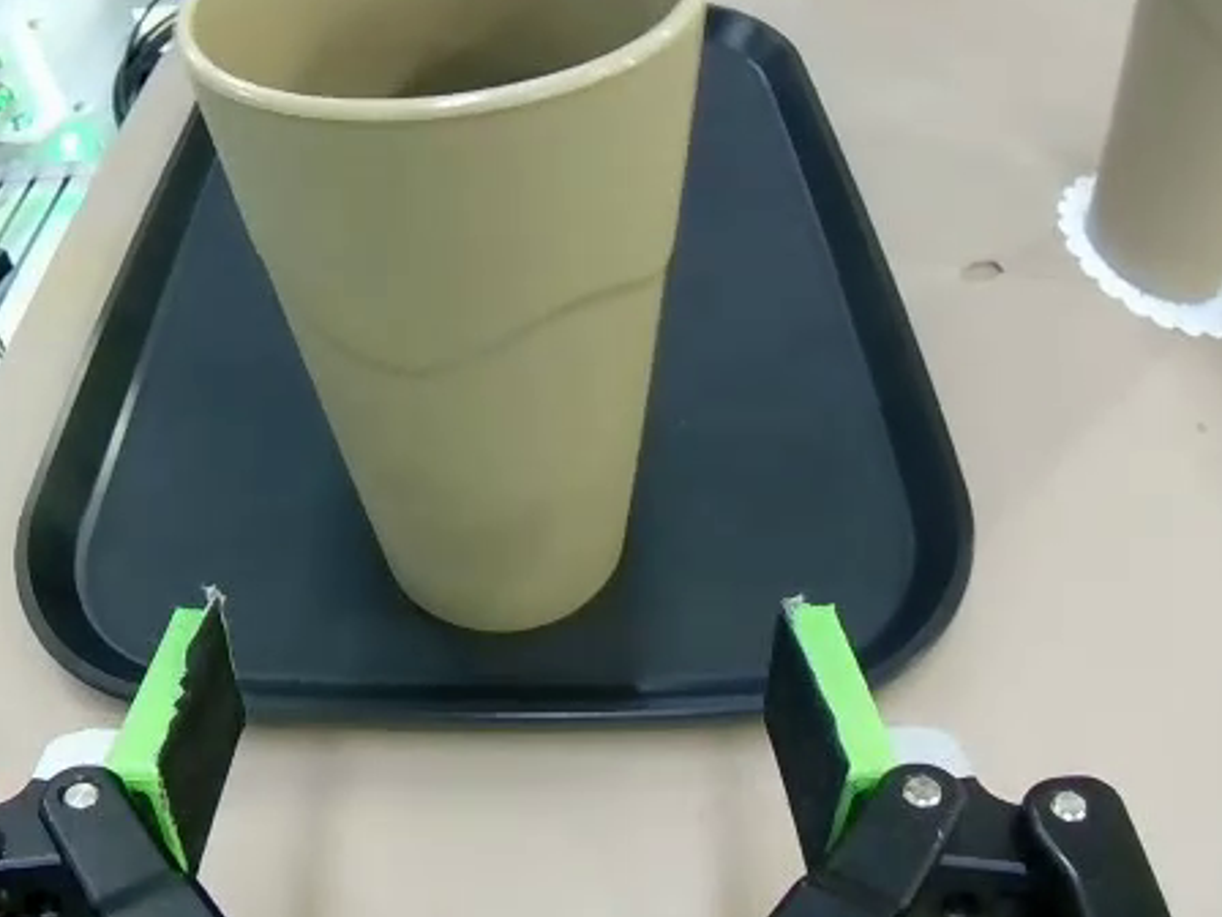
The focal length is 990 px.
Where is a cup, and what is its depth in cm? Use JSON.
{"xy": [424, 230], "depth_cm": 13.7}
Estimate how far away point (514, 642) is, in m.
0.240
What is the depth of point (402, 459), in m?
0.189
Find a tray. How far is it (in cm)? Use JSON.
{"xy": [797, 470], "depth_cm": 26.9}
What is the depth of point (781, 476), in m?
0.268
